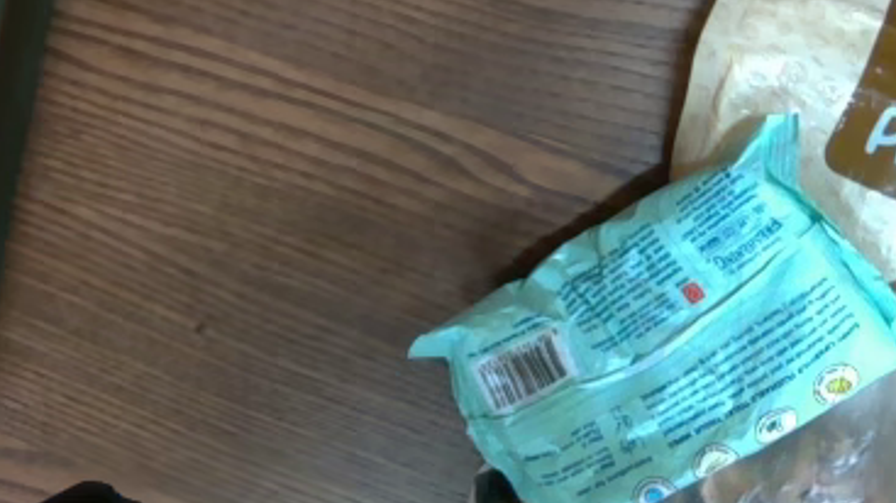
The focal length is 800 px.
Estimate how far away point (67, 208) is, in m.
0.278
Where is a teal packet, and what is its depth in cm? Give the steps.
Position in the image: (704, 321)
Endpoints: (486, 456), (842, 238)
Size in the image = sqrt((842 - 486)^2 + (456 - 238)^2) = 417 px
Actual size: about 11.5 cm
Depth = focal length * actual size / size in the image = 800 * 11.5 / 417 = 22.1 cm
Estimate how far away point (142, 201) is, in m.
0.275
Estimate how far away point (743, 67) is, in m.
0.218
